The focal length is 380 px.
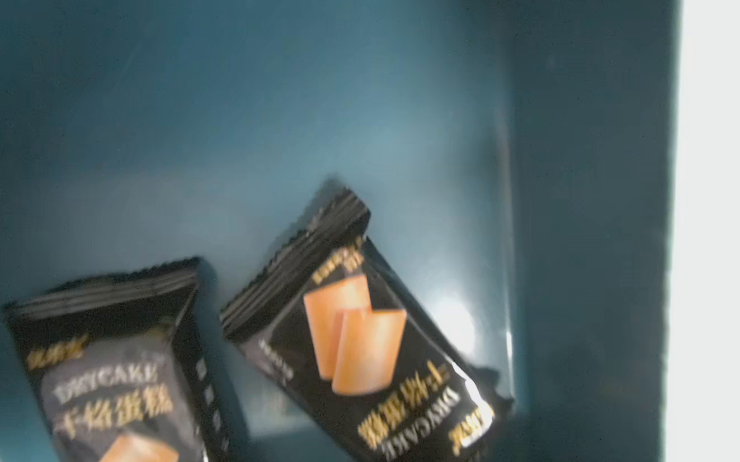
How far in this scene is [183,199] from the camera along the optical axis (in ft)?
0.471

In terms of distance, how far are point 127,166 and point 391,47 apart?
10.9 centimetres

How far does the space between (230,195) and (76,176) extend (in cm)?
5.8

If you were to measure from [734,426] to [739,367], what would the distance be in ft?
0.105

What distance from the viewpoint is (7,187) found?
0.136m

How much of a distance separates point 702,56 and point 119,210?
25.8cm

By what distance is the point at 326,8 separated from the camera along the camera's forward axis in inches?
5.56

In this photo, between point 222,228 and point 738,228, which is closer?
point 222,228

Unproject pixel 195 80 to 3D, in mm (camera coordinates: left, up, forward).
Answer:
(65, 52, 139)

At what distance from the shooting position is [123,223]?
0.467 feet

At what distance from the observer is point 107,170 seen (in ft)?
0.456

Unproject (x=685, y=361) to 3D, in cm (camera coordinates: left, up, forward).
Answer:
(-16.1, -6.3, 19.8)

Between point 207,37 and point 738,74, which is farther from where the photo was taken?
point 738,74

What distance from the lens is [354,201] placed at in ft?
0.463

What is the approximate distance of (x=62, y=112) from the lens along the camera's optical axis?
0.135 meters

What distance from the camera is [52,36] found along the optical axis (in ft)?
0.434

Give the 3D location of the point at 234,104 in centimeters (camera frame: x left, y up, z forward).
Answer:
(5.1, 4.4, 14.1)

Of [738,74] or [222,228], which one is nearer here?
[222,228]

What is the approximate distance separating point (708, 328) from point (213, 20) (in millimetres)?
263

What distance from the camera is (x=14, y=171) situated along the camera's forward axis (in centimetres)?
13.6
